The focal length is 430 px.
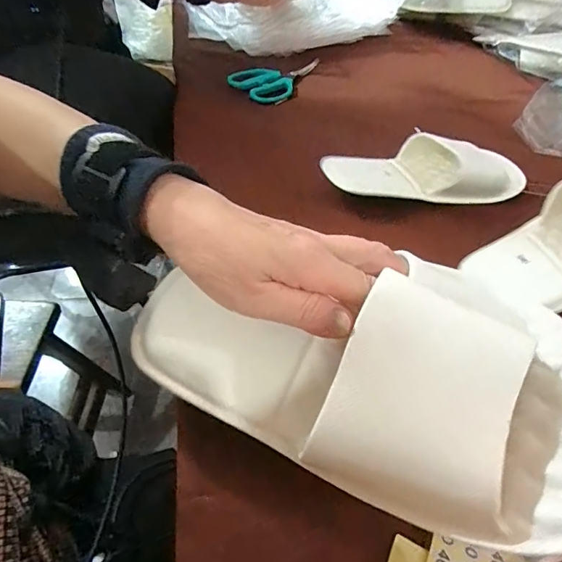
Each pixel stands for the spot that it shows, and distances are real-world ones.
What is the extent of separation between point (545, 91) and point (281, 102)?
425 millimetres

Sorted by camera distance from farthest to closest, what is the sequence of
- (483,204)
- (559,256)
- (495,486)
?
1. (483,204)
2. (559,256)
3. (495,486)

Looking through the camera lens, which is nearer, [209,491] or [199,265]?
[199,265]

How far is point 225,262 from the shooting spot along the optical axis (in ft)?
0.73

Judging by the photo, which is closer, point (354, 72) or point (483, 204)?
point (483, 204)

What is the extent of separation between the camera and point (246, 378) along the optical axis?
10.18 inches

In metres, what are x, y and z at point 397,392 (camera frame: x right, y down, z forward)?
(0.057, 0.055, 0.212)

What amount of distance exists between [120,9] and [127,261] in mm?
2312

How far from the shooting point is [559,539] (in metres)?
0.18

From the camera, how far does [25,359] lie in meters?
0.68

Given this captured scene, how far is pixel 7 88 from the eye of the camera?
11.56 inches

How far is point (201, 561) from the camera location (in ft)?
0.79

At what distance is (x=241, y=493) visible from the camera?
26.3 centimetres

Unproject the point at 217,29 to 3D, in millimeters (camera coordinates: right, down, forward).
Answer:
(-105, -414, 700)

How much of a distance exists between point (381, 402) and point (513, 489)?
70 millimetres

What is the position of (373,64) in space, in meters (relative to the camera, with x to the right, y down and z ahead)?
(0.159, -0.370, 0.718)

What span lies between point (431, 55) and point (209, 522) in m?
0.81

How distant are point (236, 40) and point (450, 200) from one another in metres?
0.47

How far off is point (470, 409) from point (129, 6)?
2402 mm

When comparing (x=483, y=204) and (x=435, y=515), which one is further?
(x=483, y=204)

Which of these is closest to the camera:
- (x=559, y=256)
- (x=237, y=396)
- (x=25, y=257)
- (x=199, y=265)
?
(x=199, y=265)

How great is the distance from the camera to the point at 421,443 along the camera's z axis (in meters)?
0.20

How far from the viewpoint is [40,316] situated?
72.4cm
